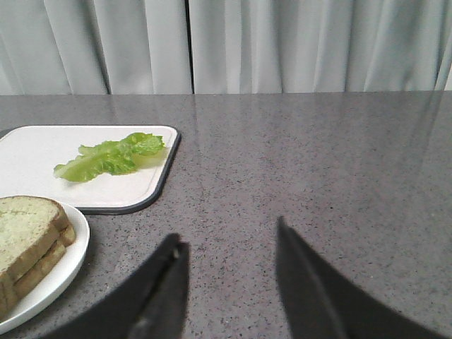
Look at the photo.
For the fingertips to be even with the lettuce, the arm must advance 38.0 cm.
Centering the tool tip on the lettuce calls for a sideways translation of 17.3 cm left.
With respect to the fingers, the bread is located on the left.
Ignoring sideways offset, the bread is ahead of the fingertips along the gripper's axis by 20.7 cm.
